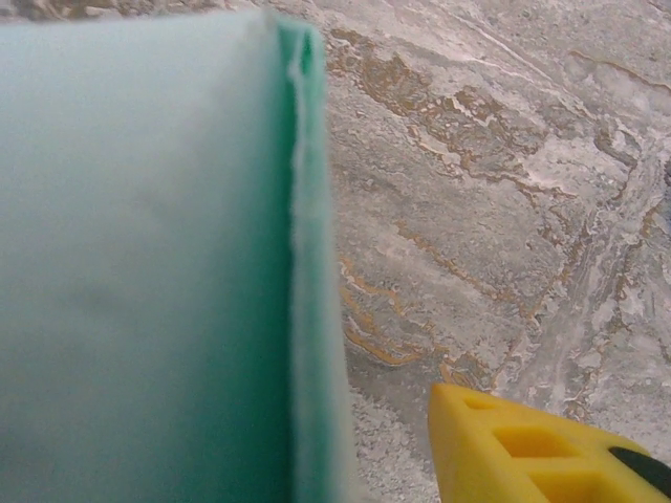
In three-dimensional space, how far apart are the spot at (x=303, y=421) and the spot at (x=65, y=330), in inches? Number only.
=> 3.5
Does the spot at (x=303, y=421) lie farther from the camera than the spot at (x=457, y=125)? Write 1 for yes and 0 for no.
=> 0
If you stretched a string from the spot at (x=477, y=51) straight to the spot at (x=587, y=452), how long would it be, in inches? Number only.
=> 7.9
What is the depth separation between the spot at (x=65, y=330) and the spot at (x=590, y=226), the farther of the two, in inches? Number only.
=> 2.5
